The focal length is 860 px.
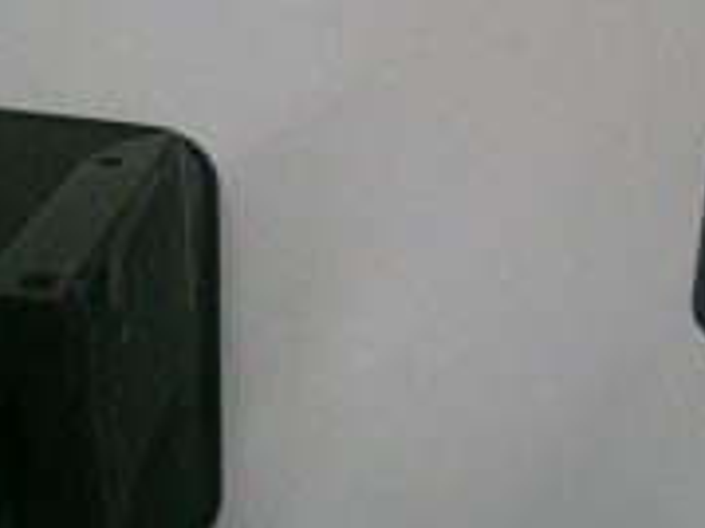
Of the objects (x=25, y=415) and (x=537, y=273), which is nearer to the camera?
(x=25, y=415)

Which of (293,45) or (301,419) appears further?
(293,45)

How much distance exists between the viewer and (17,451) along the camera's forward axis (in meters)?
0.077

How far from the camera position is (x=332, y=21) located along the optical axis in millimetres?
199

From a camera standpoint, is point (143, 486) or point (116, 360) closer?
point (116, 360)

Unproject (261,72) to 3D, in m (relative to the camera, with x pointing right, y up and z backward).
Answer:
(-0.020, 0.042, -0.186)

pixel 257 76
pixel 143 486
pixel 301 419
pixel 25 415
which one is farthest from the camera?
pixel 257 76

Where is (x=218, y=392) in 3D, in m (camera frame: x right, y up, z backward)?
(-0.023, -0.022, -0.150)

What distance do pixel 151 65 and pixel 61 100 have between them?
21 mm

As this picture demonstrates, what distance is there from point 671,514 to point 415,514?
0.057m

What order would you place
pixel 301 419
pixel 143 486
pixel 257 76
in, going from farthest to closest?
pixel 257 76
pixel 301 419
pixel 143 486

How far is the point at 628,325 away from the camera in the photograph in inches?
7.65

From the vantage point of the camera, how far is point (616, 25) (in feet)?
0.767

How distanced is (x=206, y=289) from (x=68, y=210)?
0.070 m

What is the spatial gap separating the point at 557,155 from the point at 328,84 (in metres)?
0.059

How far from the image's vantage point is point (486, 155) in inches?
7.85

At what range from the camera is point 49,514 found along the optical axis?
80 millimetres

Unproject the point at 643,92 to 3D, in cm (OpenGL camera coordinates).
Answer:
(7.9, 4.6, -22.7)

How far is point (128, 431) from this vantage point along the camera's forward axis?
86mm

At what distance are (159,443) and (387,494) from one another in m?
0.044

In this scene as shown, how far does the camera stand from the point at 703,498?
184 mm

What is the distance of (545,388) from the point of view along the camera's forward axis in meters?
0.181
